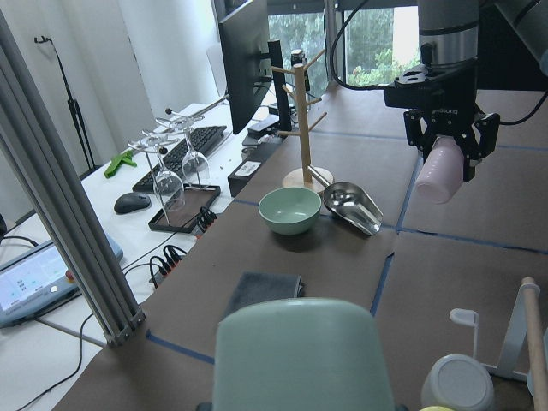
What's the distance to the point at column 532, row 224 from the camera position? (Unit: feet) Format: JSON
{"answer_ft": 2.6}
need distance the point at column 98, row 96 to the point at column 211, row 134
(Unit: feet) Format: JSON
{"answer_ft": 4.8}
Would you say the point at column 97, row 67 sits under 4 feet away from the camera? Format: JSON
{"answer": false}
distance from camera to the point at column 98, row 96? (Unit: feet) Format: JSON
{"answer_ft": 8.5}
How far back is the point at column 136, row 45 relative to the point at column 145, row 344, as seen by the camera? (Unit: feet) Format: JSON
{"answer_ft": 5.4}
